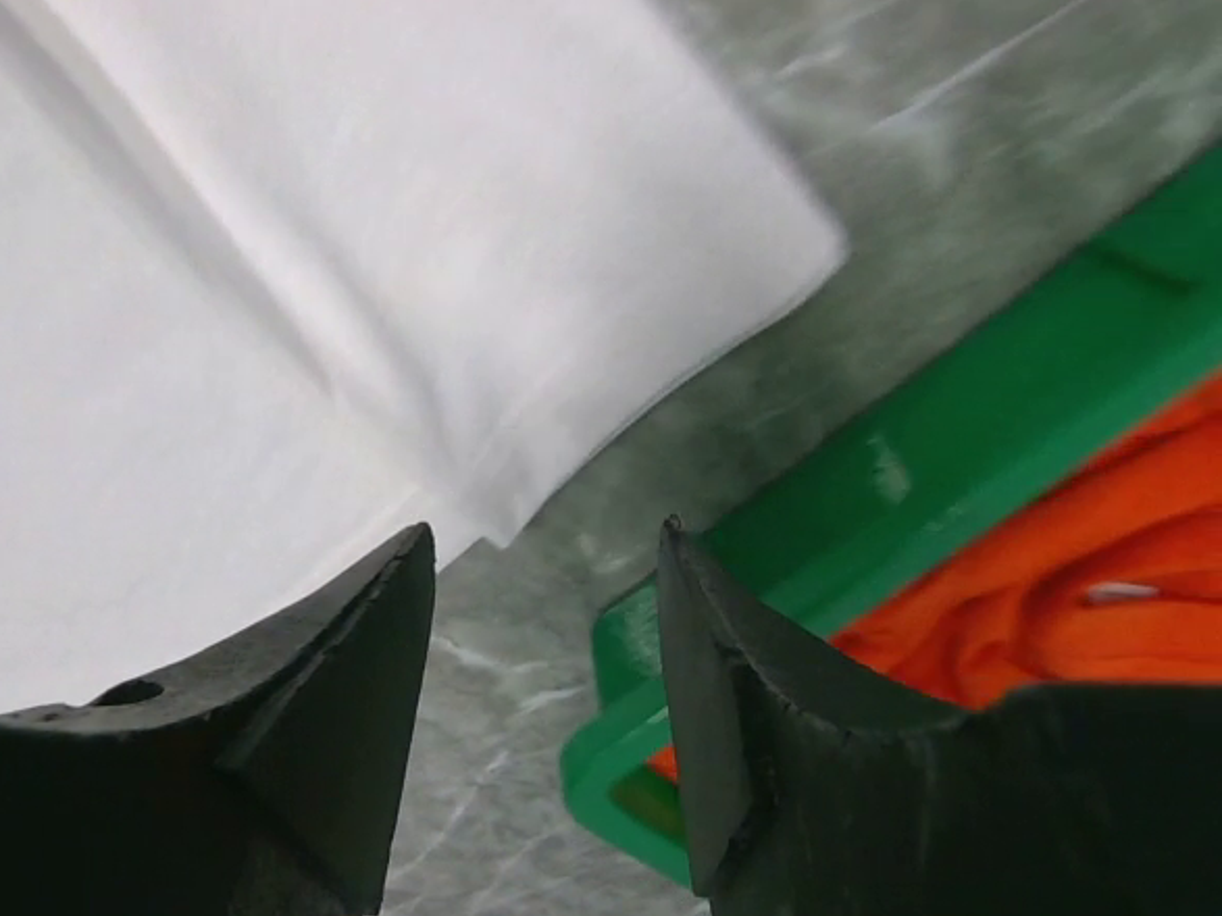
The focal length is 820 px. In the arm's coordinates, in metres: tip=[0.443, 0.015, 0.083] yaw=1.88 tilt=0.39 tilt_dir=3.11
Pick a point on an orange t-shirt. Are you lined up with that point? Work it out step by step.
Orange t-shirt: pixel (1058, 571)
Spot straight below the gripper: (518, 384)
Gap right in the image ≈ 0.144 m
Gap up in the image ≈ -0.051 m
Image right, in the arm's axes = (cos(yaw), sin(yaw)) = (cos(1.88), sin(1.88)) = (-0.304, 0.953)
Image up, in the arm's axes = (-sin(yaw), cos(yaw)) = (-0.953, -0.304)
Move = gap right × image right + gap up × image up = 0.144 × (-0.304, 0.953) + (-0.051) × (-0.953, -0.304) = (0.005, 0.153) m
New position = tip + move = (0.443, 0.015) + (0.005, 0.153) = (0.448, 0.168) m
Length of the move = √(0.005² + 0.153²) = 0.153 m
Lined up (within 0.02 m)? 0.153 ≥ 0.02, so no
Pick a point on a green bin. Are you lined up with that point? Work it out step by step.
Green bin: pixel (973, 448)
Spot straight below the gripper: (518, 384)
Gap right in the image ≈ 0.098 m
Gap up in the image ≈ -0.001 m
Image right, in the arm's axes = (cos(yaw), sin(yaw)) = (cos(1.88), sin(1.88)) = (-0.304, 0.953)
Image up, in the arm's axes = (-sin(yaw), cos(yaw)) = (-0.953, -0.304)
Move = gap right × image right + gap up × image up = 0.098 × (-0.304, 0.953) + (-0.001) × (-0.953, -0.304) = (-0.029, 0.094) m
New position = tip + move = (0.443, 0.015) + (-0.029, 0.094) = (0.414, 0.109) m
Length of the move = √((-0.029)² + 0.094²) = 0.098 m
Lined up (within 0.02 m)? 0.098 ≥ 0.02, so no
